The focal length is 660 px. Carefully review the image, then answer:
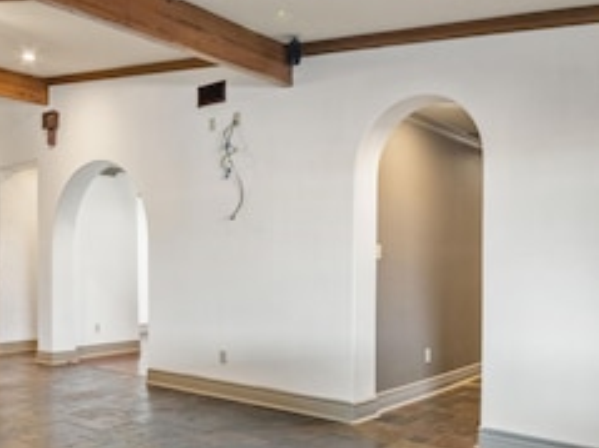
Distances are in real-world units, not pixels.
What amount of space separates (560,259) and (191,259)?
317 cm

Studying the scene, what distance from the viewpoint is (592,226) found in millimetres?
3953

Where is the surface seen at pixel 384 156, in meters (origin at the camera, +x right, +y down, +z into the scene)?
(0.68, -0.54, 5.48)

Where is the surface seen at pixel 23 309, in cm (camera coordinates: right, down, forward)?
(-367, 114, 854)

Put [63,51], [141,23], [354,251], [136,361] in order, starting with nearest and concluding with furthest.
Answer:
[141,23] < [354,251] < [63,51] < [136,361]

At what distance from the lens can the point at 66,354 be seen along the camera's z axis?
7494 millimetres

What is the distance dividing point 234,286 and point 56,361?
3012 mm

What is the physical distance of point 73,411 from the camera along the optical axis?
518 cm

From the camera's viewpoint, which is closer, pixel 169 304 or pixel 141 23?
pixel 141 23

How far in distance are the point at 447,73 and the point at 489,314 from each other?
163cm

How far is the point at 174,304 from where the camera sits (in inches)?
238

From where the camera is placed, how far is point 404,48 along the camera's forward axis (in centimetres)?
473

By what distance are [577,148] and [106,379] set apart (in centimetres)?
483

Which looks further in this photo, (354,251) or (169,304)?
(169,304)

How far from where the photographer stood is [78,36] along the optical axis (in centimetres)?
555

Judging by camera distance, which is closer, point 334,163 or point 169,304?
point 334,163

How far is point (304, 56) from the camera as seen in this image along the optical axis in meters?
5.20

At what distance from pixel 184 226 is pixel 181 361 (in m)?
1.24

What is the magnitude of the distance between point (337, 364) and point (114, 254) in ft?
14.0

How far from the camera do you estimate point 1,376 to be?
6660mm

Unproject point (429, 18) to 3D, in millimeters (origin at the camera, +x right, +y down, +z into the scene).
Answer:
(835, -1327, 4413)

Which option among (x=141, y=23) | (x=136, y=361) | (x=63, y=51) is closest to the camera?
(x=141, y=23)

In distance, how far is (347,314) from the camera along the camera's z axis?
499 cm
